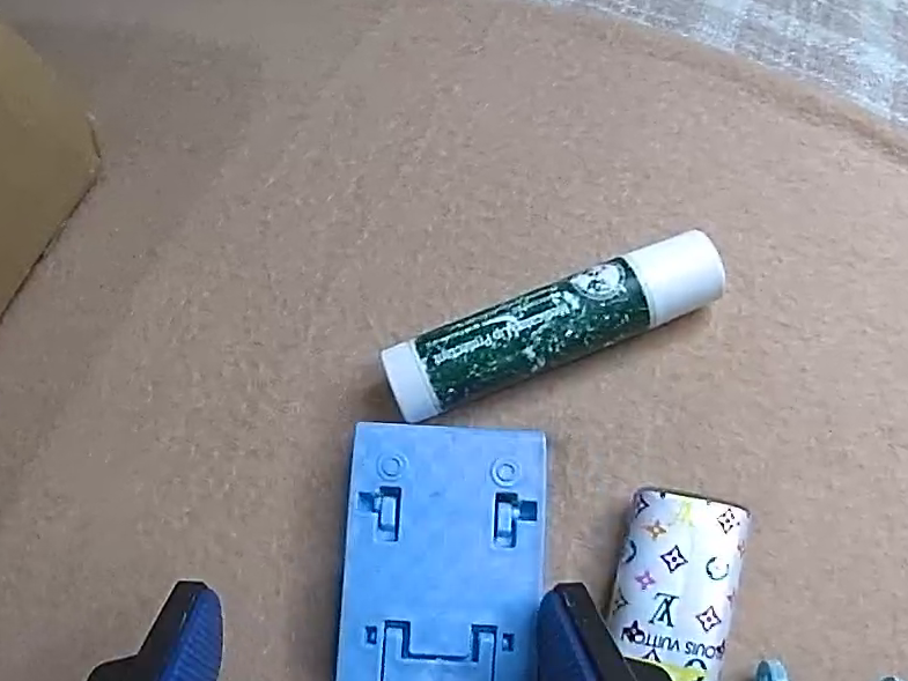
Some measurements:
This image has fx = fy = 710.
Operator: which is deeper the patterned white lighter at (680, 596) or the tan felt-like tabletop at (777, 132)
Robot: The tan felt-like tabletop
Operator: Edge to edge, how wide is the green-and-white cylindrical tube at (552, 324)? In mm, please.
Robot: 16 millimetres
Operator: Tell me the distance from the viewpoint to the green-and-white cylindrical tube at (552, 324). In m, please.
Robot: 0.132 metres
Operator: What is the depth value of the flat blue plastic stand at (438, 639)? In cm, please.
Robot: 12.1 centimetres
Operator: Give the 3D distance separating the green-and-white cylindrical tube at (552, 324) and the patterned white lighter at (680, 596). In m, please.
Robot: 0.056 metres
